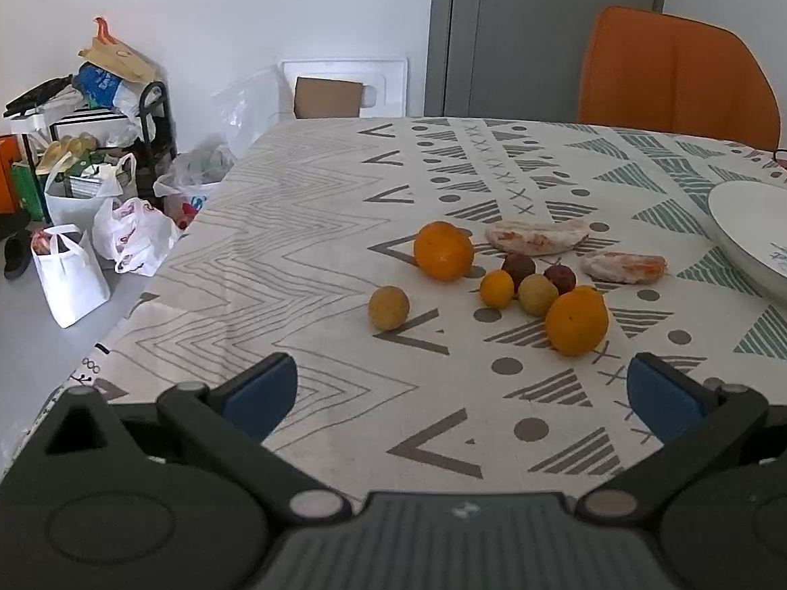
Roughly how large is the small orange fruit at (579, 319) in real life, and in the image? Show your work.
Real size ≈ 3.9 cm
Endpoints: (547, 336), (605, 307)
Size in the image = √((605 - 547)² + (336 - 307)²) = 65 px
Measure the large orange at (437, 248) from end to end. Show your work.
Real size ≈ 4.2 cm
Endpoints: (417, 235), (469, 269)
Size in the image = √((469 - 417)² + (269 - 235)²) = 62 px
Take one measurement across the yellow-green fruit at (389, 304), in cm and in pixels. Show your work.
Real size ≈ 2.6 cm
Endpoints: (389, 286), (389, 330)
Size in the image = 330 - 286 = 44 px
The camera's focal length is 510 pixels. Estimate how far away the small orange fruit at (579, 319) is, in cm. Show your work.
Depth = focal length × real size / size in the image = 510 × 3.9 / 65 = 30.6 cm
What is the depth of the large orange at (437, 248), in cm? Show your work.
Depth = focal length × real size / size in the image = 510 × 4.2 / 62 = 34.5 cm
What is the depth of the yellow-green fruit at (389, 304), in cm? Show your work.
Depth = focal length × real size / size in the image = 510 × 2.6 / 44 = 30.1 cm
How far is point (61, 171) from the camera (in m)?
1.285
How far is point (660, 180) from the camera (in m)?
0.522
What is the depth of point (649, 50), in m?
0.870
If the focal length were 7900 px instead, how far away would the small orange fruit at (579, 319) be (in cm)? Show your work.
Depth = focal length × real size / size in the image = 7900 × 3.9 / 65 = 474.0 cm
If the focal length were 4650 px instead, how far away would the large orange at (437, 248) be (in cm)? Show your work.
Depth = focal length × real size / size in the image = 4650 × 4.2 / 62 = 315.0 cm
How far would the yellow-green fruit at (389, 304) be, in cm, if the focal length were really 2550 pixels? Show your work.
Depth = focal length × real size / size in the image = 2550 × 2.6 / 44 = 150.7 cm
